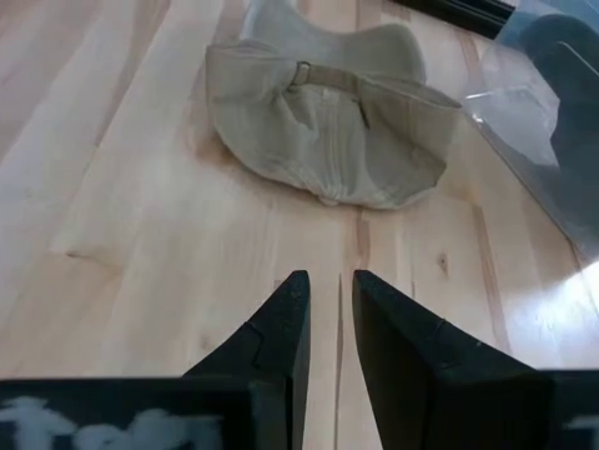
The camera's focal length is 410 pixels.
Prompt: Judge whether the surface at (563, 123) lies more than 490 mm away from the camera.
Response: No

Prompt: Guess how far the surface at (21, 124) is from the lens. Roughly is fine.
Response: Roughly 262 mm

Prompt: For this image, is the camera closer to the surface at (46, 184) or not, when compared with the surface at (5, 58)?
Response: Yes

